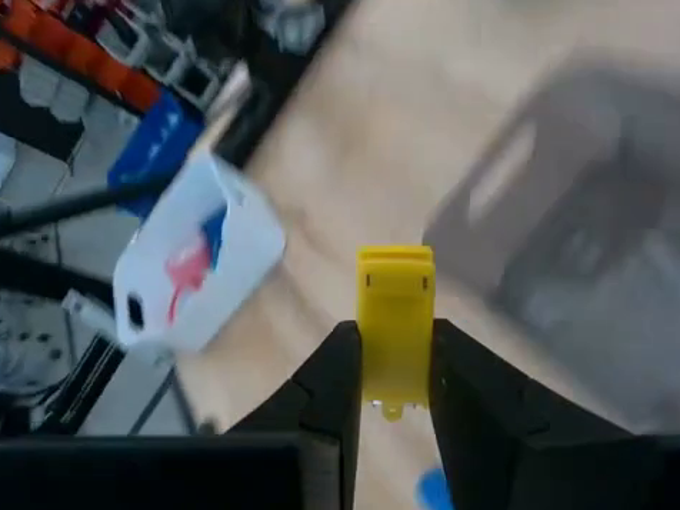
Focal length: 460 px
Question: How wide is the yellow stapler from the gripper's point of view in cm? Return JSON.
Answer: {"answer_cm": 1.5}

